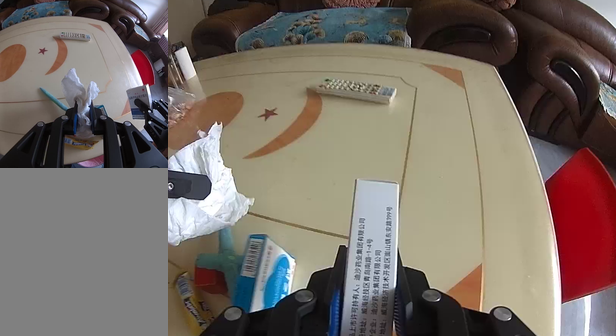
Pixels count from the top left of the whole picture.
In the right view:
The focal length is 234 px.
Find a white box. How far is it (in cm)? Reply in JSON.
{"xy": [370, 271], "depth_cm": 8.8}
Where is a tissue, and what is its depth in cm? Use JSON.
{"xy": [195, 217], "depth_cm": 12.9}
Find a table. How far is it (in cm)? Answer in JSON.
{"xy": [446, 184], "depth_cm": 27.9}
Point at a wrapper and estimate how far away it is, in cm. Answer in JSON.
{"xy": [192, 302], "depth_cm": 16.5}
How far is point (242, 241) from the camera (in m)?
0.235
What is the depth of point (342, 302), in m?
0.085
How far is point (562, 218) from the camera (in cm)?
35.6
